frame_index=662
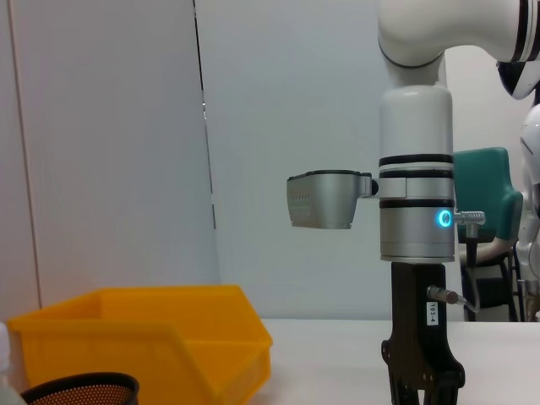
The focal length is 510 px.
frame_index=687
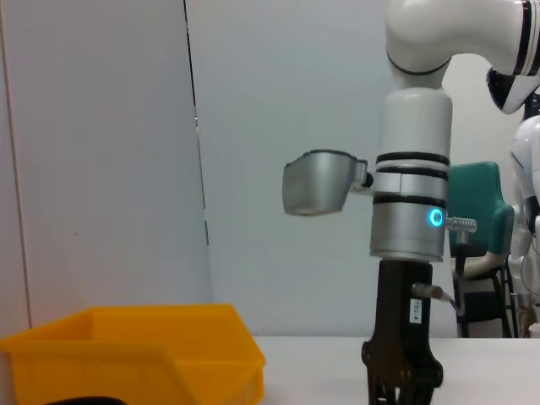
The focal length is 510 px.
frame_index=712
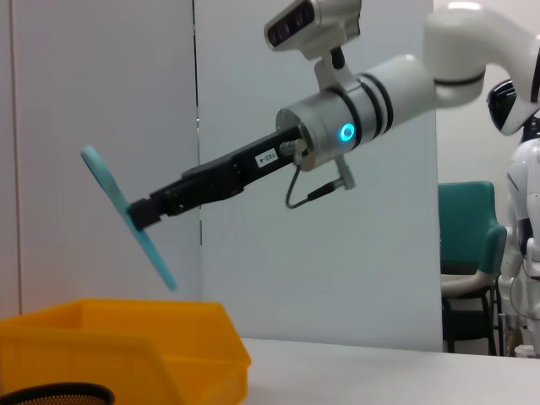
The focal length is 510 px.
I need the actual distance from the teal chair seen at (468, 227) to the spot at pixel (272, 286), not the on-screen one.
Approximately 1096 millimeters.
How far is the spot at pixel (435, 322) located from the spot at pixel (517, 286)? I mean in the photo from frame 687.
That's roughly 1646 millimeters.
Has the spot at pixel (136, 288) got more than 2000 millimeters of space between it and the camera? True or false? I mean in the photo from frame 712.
False
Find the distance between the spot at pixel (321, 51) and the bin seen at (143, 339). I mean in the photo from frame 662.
Around 560 millimeters.
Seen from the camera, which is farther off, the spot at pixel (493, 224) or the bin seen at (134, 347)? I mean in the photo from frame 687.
Probably the spot at pixel (493, 224).
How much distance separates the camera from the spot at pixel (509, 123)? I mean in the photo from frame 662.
It's roughly 2318 millimeters from the lens.
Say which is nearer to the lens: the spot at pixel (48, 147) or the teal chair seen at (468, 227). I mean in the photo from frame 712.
The spot at pixel (48, 147), I think.
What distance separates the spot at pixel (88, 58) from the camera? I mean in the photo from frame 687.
643 millimeters from the camera.
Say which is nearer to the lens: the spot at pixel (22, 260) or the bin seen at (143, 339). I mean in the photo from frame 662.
Pretty sure it's the bin seen at (143, 339).
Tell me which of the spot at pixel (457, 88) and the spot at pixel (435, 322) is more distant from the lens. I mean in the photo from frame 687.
I think the spot at pixel (457, 88).
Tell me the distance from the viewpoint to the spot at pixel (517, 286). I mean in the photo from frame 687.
About 2224 millimeters from the camera.
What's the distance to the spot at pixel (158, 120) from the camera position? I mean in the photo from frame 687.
It's roughly 786 millimeters from the lens.
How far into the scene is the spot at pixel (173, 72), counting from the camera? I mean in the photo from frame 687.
The spot at pixel (173, 72) sits about 837 millimeters away.
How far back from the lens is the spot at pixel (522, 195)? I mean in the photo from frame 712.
Approximately 1944 millimeters.
